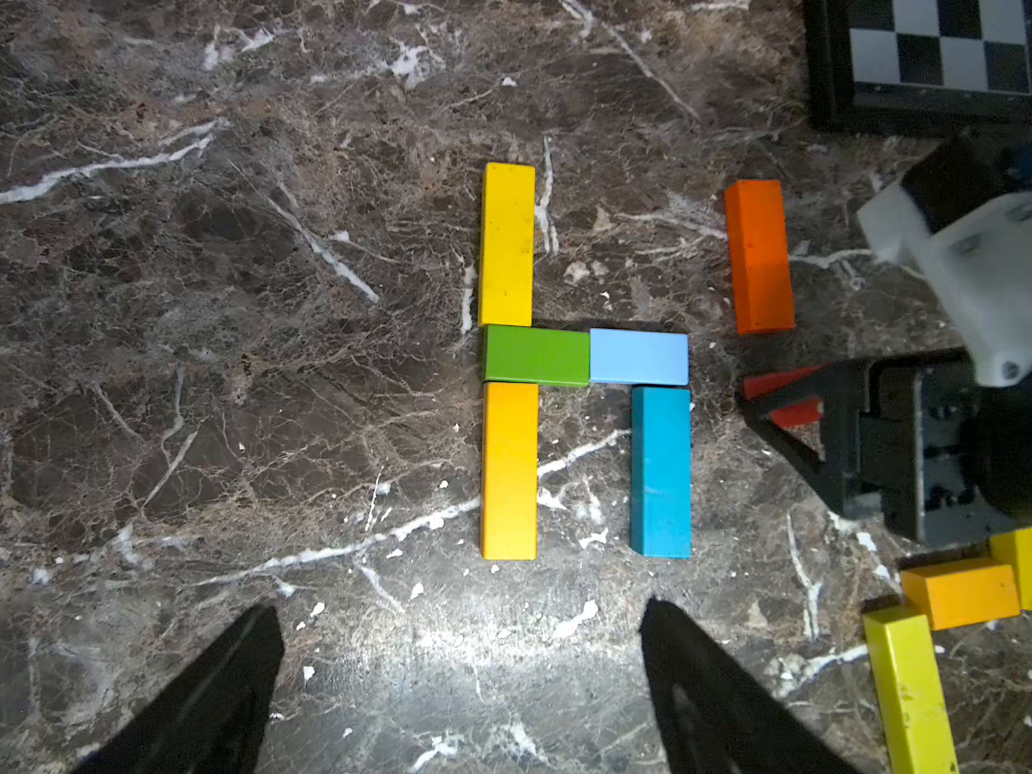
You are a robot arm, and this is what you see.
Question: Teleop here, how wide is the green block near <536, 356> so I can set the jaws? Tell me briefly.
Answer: About 2.9 centimeters across.

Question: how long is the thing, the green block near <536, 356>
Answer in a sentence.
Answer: It measures roughly 6.1 centimeters.

